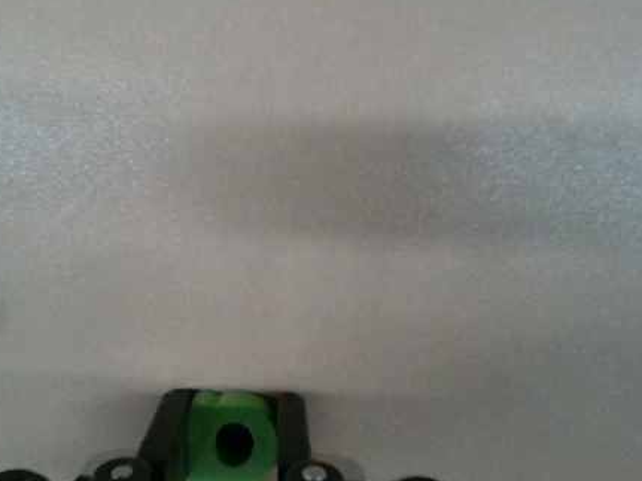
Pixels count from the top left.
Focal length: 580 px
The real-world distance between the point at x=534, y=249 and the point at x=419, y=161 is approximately 3.8 centimetres.
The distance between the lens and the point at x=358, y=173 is 15.1 centimetres.
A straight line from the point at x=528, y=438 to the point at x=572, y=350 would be 2.7 centimetres long.
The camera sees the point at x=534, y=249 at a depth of 15.7 centimetres.
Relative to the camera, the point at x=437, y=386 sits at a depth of 16.1 centimetres.
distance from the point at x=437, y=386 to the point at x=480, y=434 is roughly 1.8 centimetres
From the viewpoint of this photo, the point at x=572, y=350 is 16.2 centimetres away.
